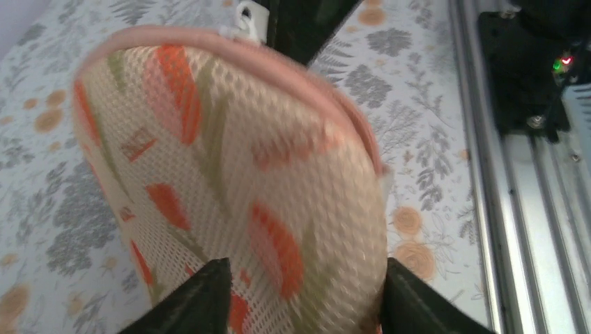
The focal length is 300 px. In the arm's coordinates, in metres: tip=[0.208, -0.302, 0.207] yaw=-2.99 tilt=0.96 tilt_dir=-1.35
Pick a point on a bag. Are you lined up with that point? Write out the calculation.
Bag: at (230, 160)
Going straight down, the gripper lands at: (302, 275)
Gap right in the image ≈ -0.020 m
Gap up in the image ≈ 0.030 m
Image right, in the arm's axes = (cos(yaw), sin(yaw)) = (cos(-2.99), sin(-2.99)) = (-0.989, -0.151)
Image up, in the arm's axes = (-sin(yaw), cos(yaw)) = (0.151, -0.989)
Move = gap right × image right + gap up × image up = -0.020 × (-0.989, -0.151) + 0.030 × (0.151, -0.989) = (0.024, -0.027) m
Target = tip + move = (0.208, -0.302) + (0.024, -0.027) = (0.232, -0.329) m
Length of the move = √(0.024² + (-0.027)²) = 0.036 m
Lined up (within 0.02 m)? 0.036 ≥ 0.02, so no
